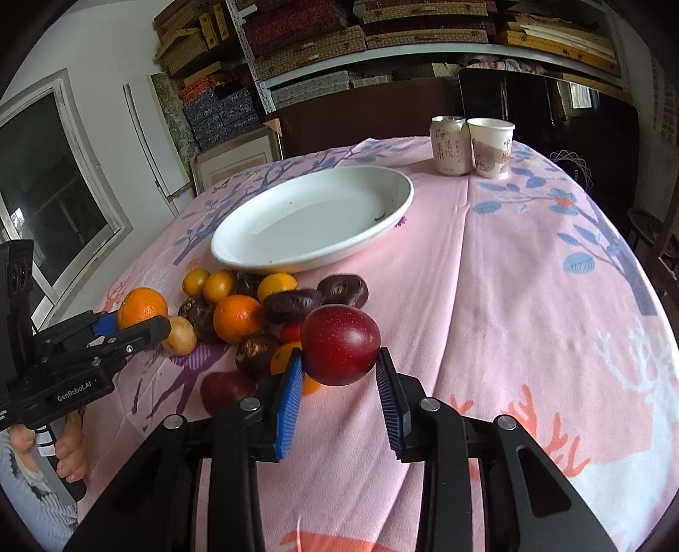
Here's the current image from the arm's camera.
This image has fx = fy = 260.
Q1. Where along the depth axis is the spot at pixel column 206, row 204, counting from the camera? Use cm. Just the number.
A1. 57.0

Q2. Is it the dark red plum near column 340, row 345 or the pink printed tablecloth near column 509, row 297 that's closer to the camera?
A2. dark red plum

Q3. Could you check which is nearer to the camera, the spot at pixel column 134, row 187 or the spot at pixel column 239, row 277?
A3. spot at pixel column 239, row 277

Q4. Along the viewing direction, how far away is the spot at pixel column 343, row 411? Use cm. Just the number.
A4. 15.3

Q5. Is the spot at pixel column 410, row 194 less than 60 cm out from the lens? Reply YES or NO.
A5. YES.

